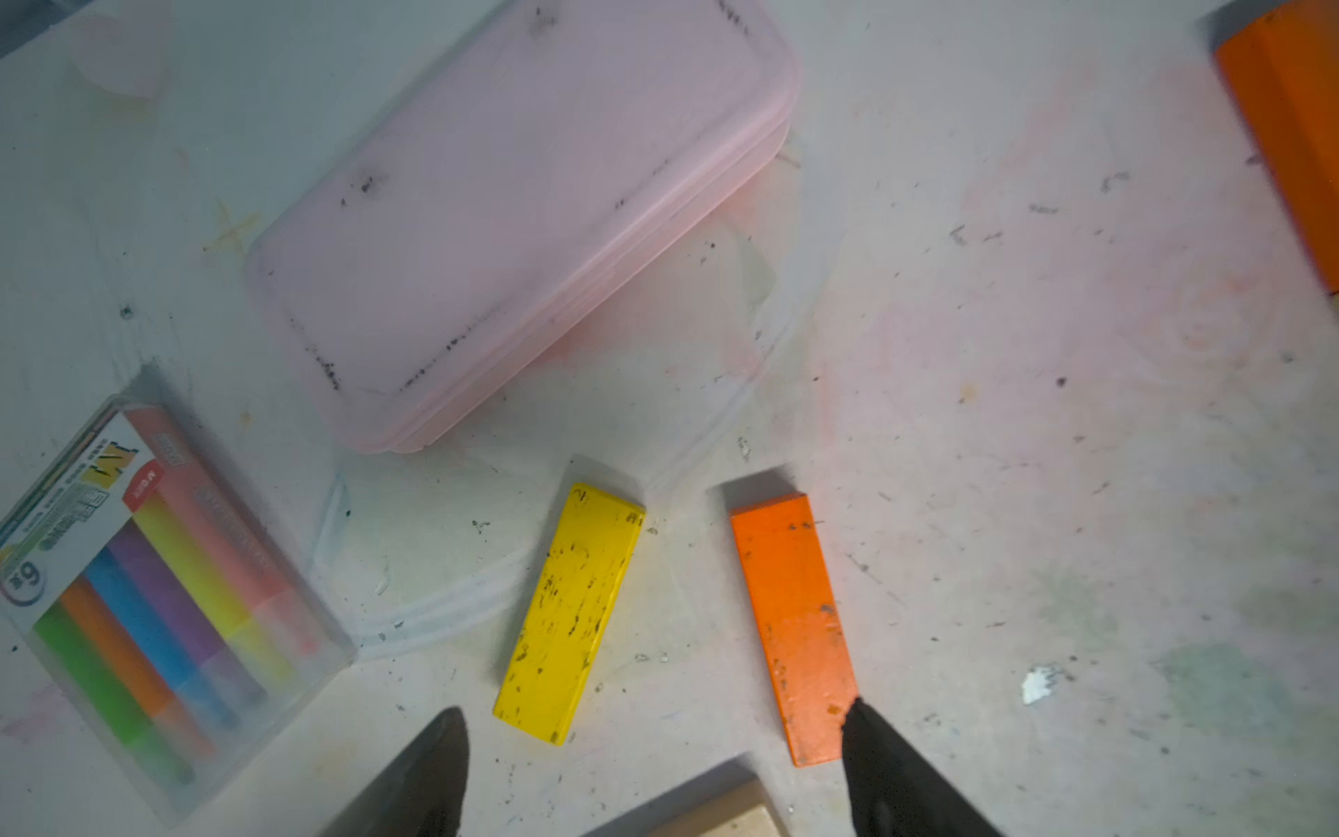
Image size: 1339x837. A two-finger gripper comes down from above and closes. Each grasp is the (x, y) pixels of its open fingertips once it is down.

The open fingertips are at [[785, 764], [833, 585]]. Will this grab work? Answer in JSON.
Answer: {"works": false, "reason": "finger_hits_object"}

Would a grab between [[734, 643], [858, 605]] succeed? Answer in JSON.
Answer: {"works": true}

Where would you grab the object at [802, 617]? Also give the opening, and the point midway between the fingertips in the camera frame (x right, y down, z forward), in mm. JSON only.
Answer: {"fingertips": [[729, 638], [862, 604]], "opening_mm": 51, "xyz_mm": [53, 62, 177]}

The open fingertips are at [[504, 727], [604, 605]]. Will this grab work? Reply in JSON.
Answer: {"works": false, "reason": "finger_hits_object"}

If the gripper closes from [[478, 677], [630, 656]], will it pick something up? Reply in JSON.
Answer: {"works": true}

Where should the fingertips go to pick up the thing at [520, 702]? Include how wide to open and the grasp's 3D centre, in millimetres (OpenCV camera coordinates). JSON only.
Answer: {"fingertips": [[515, 580], [634, 633]], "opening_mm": 51, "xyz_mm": [-32, 59, 185]}

